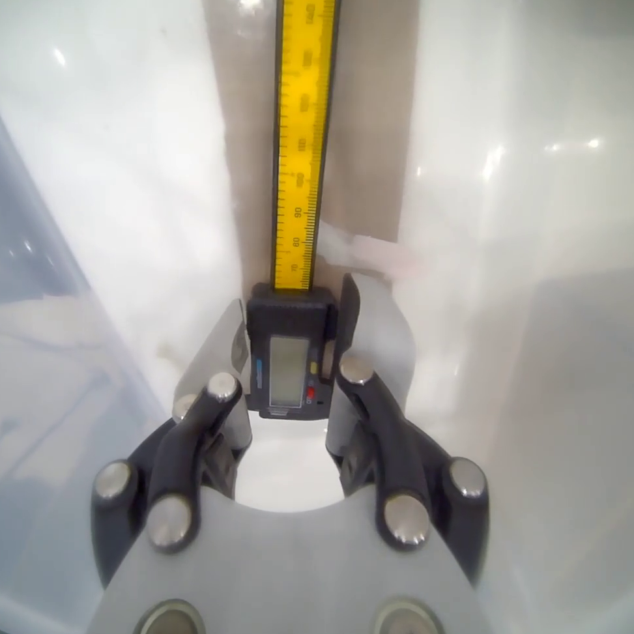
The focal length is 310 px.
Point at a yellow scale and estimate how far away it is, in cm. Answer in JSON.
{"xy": [307, 1], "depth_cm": 7.1}
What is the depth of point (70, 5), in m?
0.078
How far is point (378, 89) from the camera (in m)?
0.086
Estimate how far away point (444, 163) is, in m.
0.095
